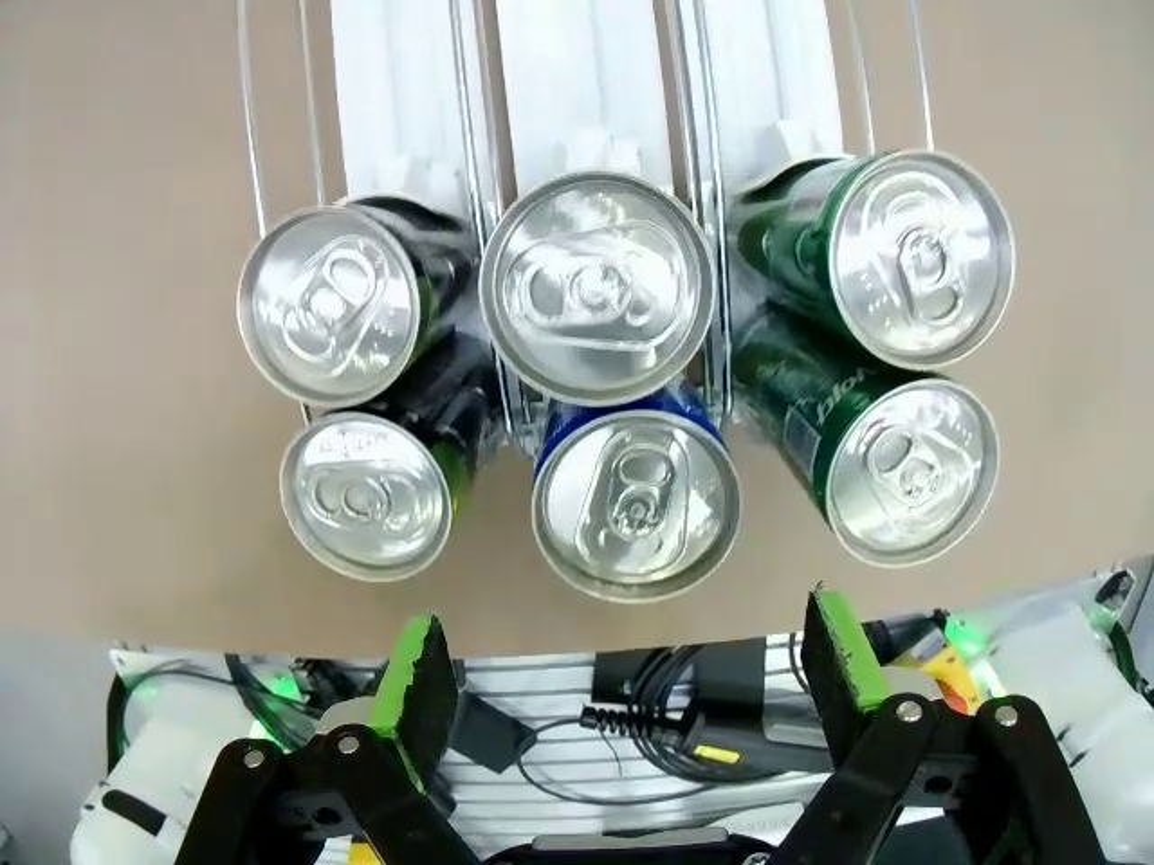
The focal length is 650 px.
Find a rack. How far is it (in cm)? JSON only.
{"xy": [482, 181], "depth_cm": 25.4}
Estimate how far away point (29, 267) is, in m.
0.28
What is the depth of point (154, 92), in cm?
24.4
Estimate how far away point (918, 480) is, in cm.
15.1
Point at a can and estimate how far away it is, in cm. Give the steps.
Location: (599, 280)
Edges: (492, 237), (702, 342)
Size in the image = sqrt((702 - 492)^2 + (342 - 237)^2) = 235 px
Actual size: about 5.2 cm
Depth = focal length * actual size / size in the image = 650 * 5.2 / 235 = 14.4 cm
